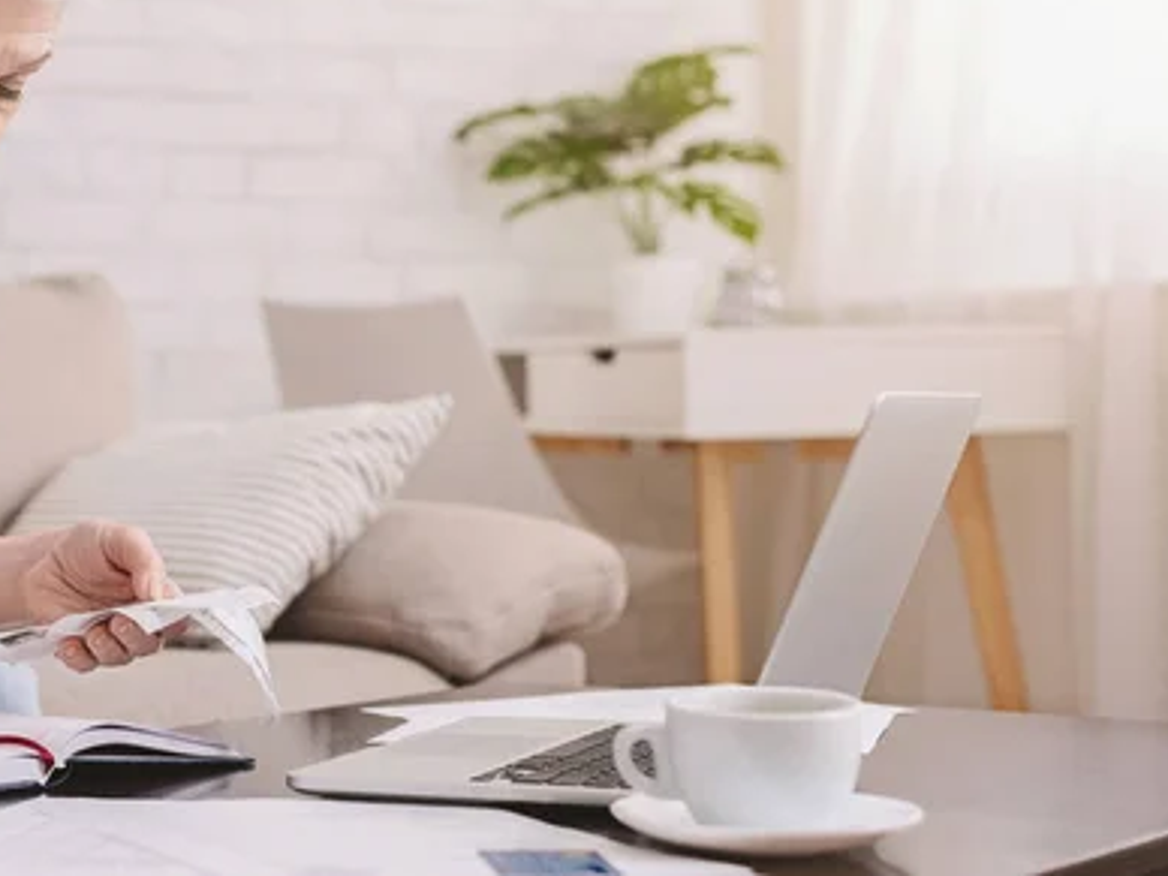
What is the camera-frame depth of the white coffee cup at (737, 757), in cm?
195.6
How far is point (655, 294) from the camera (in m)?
5.586
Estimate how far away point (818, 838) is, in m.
1.958
